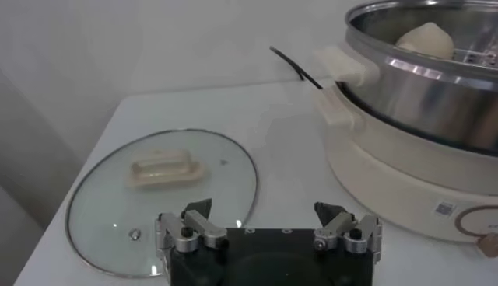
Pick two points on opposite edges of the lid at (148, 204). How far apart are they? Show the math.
Physical size ≈ 28.6 cm
Edges: (74, 249), (244, 149)
Size in the image = √((244 - 74)² + (249 - 149)²) = 197 px
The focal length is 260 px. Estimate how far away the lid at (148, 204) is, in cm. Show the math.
Distance from the camera = focal length · physical size / size in the image = 260 · 28.6 / 197 = 37.7 cm
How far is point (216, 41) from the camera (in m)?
0.59
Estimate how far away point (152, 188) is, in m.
0.40
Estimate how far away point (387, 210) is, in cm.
33.8
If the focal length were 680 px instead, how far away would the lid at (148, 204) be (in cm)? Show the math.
Distance from the camera = focal length · physical size / size in the image = 680 · 28.6 / 197 = 98.7 cm
